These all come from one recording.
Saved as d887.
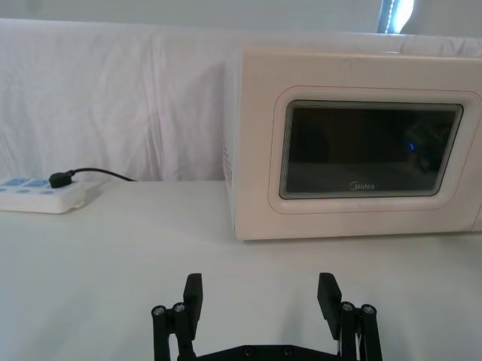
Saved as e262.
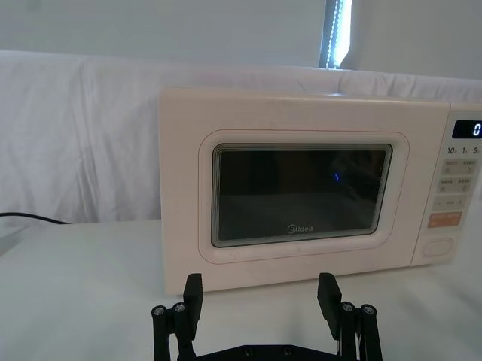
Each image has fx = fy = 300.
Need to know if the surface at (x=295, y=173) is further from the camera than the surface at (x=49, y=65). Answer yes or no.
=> No
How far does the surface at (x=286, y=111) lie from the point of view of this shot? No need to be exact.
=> 12 inches
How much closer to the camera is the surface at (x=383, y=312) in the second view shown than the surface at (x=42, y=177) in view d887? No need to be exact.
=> 12 inches
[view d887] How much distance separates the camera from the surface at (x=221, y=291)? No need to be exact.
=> 13 inches
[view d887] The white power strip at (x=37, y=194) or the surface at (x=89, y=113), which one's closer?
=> The white power strip at (x=37, y=194)
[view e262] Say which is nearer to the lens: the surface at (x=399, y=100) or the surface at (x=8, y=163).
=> The surface at (x=399, y=100)
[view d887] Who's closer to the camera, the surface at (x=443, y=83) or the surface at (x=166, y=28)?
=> The surface at (x=443, y=83)
